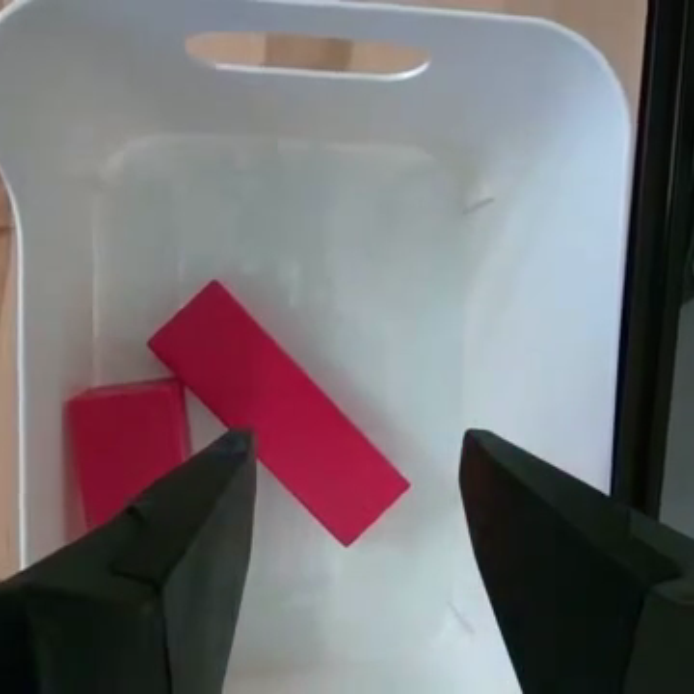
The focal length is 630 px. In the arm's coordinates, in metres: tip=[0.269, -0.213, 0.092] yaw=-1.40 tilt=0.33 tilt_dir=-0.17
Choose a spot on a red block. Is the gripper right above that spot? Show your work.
Red block: at (228, 363)
Where the gripper would land: (315, 404)
Gap right in the image ≈ -0.027 m
Gap up in the image ≈ 0.014 m
Image right, in the arm's axes = (cos(yaw), sin(yaw)) = (cos(-1.40), sin(-1.40)) = (0.170, -0.985)
Image up, in the arm's axes = (-sin(yaw), cos(yaw)) = (0.985, 0.170)
Move = gap right · image right + gap up · image up = -0.027 · (0.170, -0.985) + 0.014 · (0.985, 0.170) = (0.009, 0.029) m
New position = tip + move = (0.269, -0.213) + (0.009, 0.029) = (0.278, -0.184) m
Length of the move = √(0.009² + 0.029²) = 0.030 m
Lined up (within 0.02 m)? 0.030 ≥ 0.02, so no
